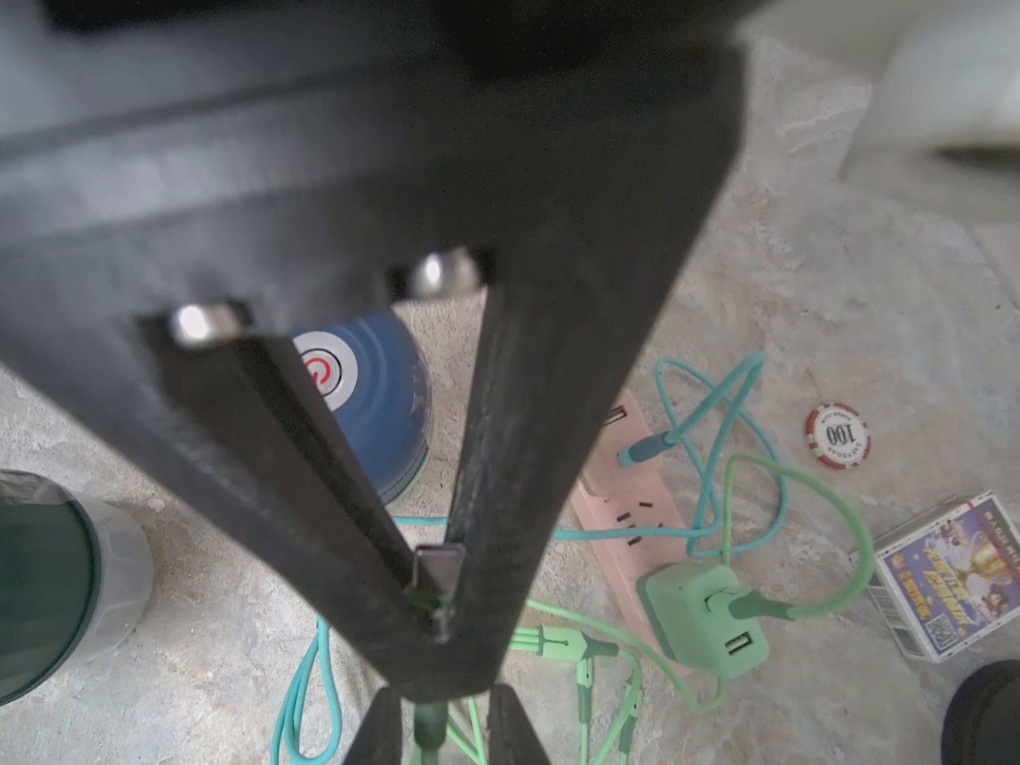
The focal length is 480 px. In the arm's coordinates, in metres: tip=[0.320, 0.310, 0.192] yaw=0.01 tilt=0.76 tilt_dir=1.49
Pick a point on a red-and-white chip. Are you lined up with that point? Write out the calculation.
Red-and-white chip: pixel (838, 432)
Where the gripper would land if it went straight down: (415, 632)
Gap right in the picture ≈ 0.270 m
Gap up in the picture ≈ 0.116 m
Picture right, in the arm's axes = (cos(yaw), sin(yaw)) = (cos(0.01), sin(0.01)) = (1.000, 0.010)
Picture up, in the arm's axes = (-sin(yaw), cos(yaw)) = (-0.010, 1.000)
Move = gap right × picture right + gap up × picture up = 0.270 × (1.000, 0.010) + 0.116 × (-0.010, 1.000) = (0.269, 0.119) m
New position = tip + move = (0.320, 0.310) + (0.269, 0.119) = (0.589, 0.429) m
Distance to move = √(0.269² + 0.119²) = 0.294 m
Lined up (within 0.02 m)? 0.294 ≥ 0.02, so no
